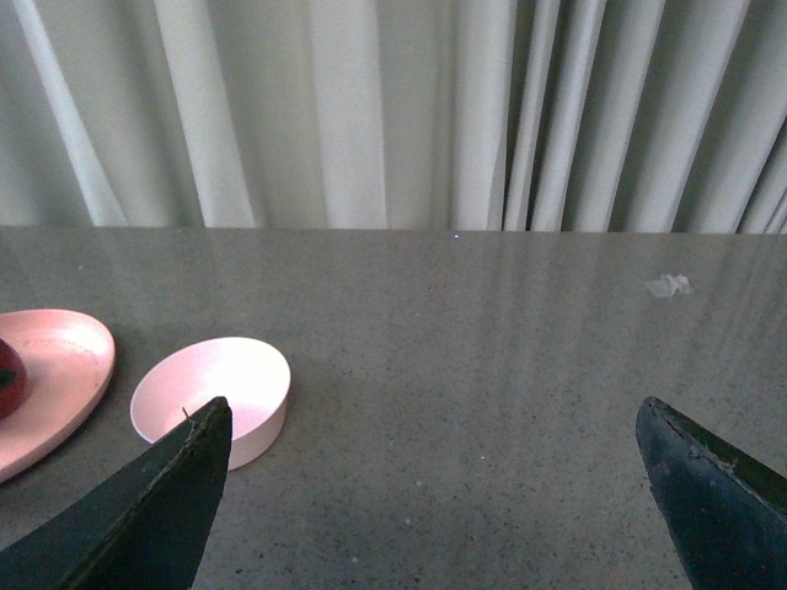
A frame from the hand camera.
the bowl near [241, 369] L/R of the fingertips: left
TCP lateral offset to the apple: left: 318 mm
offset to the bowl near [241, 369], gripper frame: left: 139 mm / down: 191 mm / forward: 257 mm
